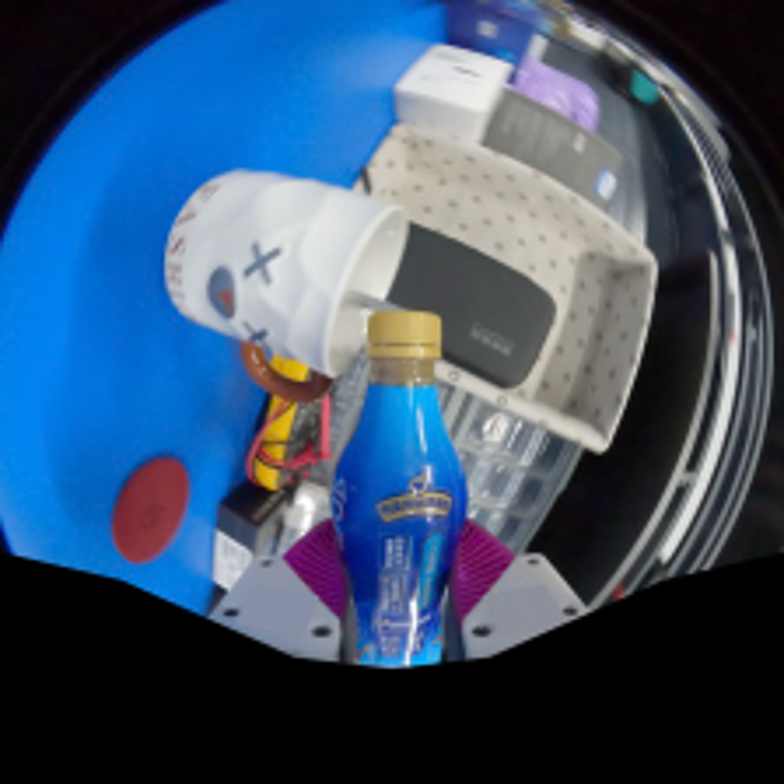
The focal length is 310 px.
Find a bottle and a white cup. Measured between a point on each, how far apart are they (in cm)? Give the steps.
Bottle: at (397, 488), depth ≈ 9.6 cm
White cup: at (274, 264), depth ≈ 9.0 cm
Offset across the image ≈ 8.4 cm
Depth offset = 9.6 - 9.0 = 0.6 cm
Straight-line distance = sqrt(offset across the image^2 + depth offset^2) = sqrt(8.4^2 + 0.6^2) = 8.4 cm
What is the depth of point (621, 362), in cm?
27.4
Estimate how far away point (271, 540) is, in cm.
30.1
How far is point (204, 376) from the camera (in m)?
0.174
